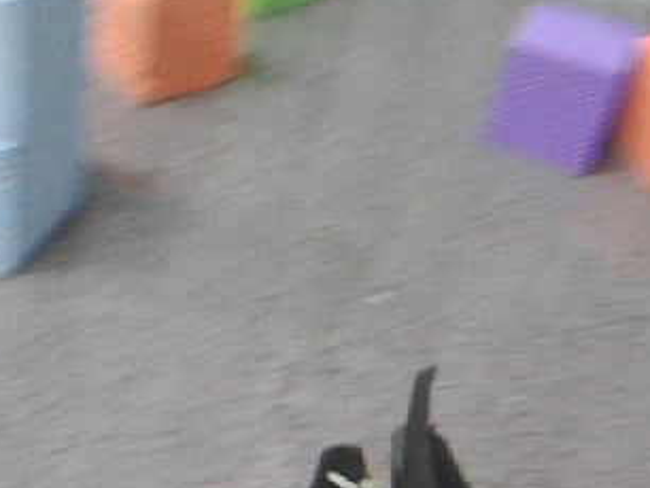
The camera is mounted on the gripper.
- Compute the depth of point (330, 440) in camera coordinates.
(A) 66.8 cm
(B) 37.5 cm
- B
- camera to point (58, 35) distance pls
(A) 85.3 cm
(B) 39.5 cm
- B
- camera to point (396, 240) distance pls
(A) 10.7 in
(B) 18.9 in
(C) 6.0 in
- B
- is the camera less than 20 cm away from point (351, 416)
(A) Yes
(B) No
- B
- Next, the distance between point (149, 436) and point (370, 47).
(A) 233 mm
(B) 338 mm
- B
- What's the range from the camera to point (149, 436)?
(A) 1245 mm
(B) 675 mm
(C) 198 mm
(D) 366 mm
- D
